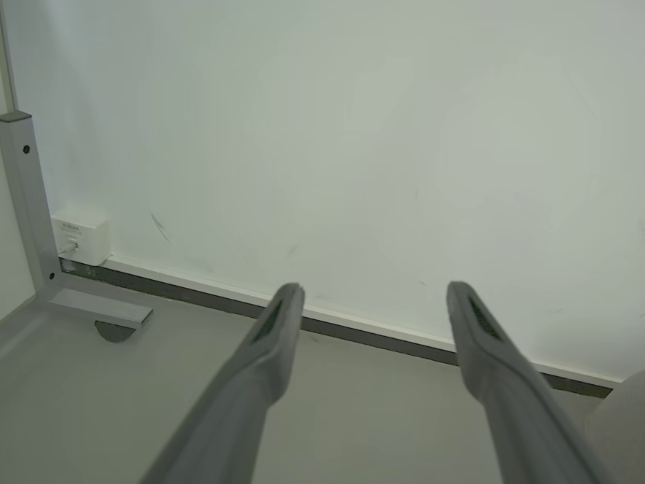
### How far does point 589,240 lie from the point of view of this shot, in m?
0.61

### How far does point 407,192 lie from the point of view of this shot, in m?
0.63

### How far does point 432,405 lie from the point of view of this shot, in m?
0.69

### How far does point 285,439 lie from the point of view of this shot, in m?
0.58

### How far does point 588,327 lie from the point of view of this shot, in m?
0.69

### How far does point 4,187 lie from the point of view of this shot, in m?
0.55

